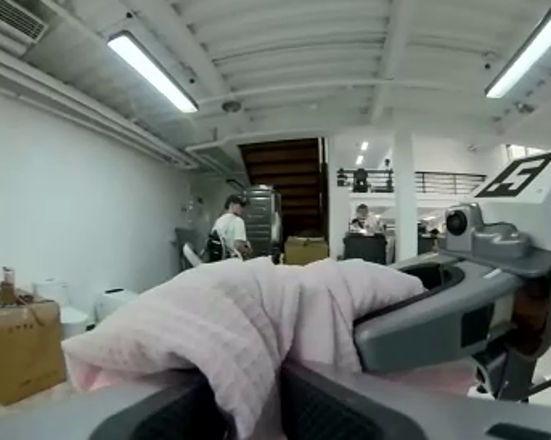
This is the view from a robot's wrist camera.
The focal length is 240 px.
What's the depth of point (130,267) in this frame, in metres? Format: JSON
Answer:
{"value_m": 3.05}
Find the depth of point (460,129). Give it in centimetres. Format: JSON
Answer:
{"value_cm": 291}
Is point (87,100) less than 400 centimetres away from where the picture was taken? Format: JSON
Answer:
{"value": true}
